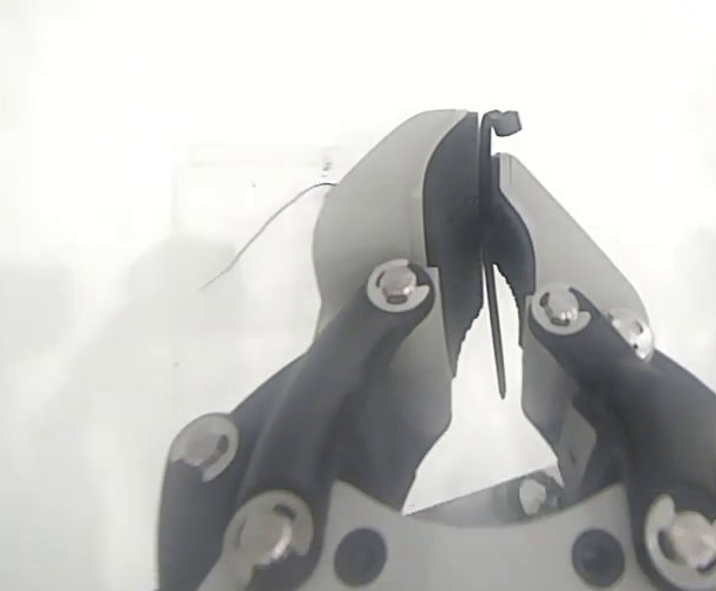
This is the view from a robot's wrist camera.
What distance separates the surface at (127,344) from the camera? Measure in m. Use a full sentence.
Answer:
Looking through the camera, the surface at (127,344) is about 0.306 metres away.
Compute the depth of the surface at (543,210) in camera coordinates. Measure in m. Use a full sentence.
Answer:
The distance from the camera to the surface at (543,210) is 0.110 metres.
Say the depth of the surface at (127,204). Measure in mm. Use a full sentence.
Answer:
Relative to the camera, the surface at (127,204) sits at a depth of 301 millimetres.
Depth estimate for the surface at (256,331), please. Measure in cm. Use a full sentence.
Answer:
The z-distance from the camera to the surface at (256,331) is 33.0 centimetres.
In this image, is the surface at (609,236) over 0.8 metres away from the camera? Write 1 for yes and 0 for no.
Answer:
0
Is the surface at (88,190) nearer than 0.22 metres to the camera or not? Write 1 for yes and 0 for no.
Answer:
0
